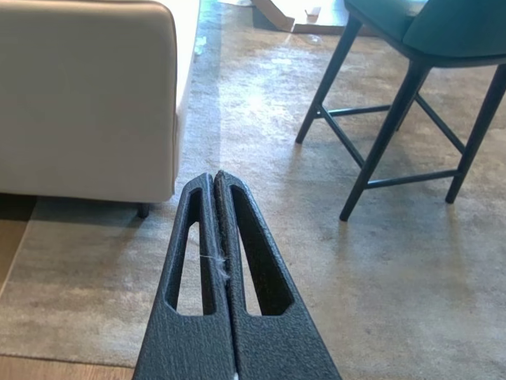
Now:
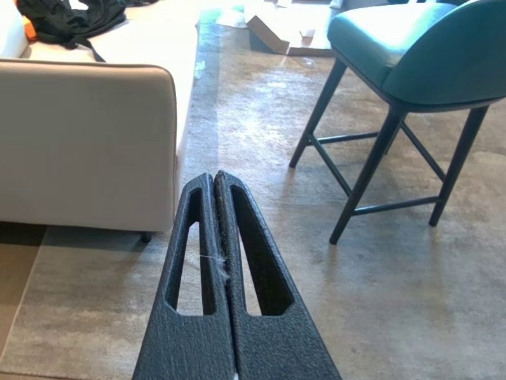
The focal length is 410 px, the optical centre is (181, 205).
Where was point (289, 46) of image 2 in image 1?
[294, 22]
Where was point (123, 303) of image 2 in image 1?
[117, 280]
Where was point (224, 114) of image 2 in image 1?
[226, 89]
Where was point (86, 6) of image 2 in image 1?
out of view
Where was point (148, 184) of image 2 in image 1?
[145, 146]
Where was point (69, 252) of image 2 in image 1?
[60, 227]
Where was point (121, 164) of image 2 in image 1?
[115, 122]
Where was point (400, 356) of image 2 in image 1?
[418, 338]
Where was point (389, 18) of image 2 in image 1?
out of view
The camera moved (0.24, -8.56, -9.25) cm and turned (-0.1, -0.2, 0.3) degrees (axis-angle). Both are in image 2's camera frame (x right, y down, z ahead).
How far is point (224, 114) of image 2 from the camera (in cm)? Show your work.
Same point in image 1: (226, 89)
Lens distortion: small
With the camera's turn undone = (226, 89) rotated by (0.1, 0.2, -0.3) degrees = (227, 88)
Parallax in y = 88 − 114 = -26 px
Pixels from centre = 88 − 205 = -117 px
Depth = (focal length × move down − pixels from centre × move ahead) ÷ parallax = (410 × (-8.56) − (-117) × (-9.25)) ÷ (-26) = (-3509.6 − 1082.25) ÷ (-26) = -4591.85 ÷ (-26) = 176.6 cm
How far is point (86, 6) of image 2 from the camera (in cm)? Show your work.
Same point in image 1: out of view, so can't triangulate
Estimated depth ≈ 142.4 cm
